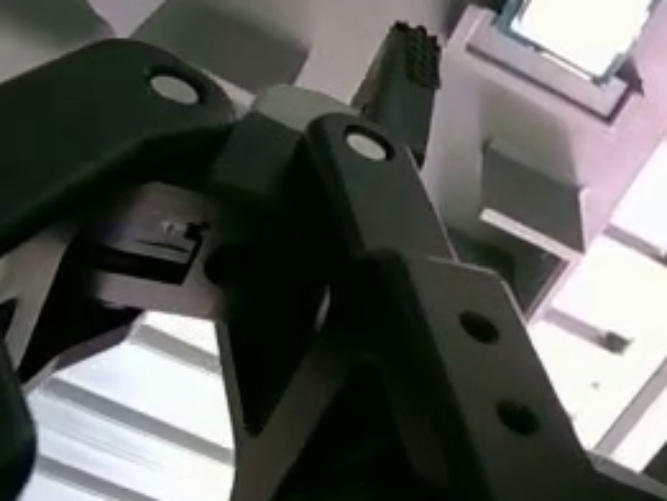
> What's the front-to-back distance from pixel (205, 244) to the cpu seen at (586, 1), relative to the camera?
[1] 29 cm
[2] 16 cm
[3] 52 cm
[4] 94 cm
2
> What's the front-to-back distance from pixel (272, 469) to pixel (374, 1), relative to the camera?
[1] 27 cm
[2] 19 cm
2
> What distance separates pixel (72, 190) from the camera?
[1] 9 cm
[2] 3 cm
[3] 5 cm
[4] 17 cm
1
> does pixel (57, 187) sit further than 7 cm away from the lens
[1] Yes
[2] No
1
> Compute the depth of pixel (302, 379) in camera coordinates.
[1] 18 cm
[2] 10 cm
[3] 6 cm
2
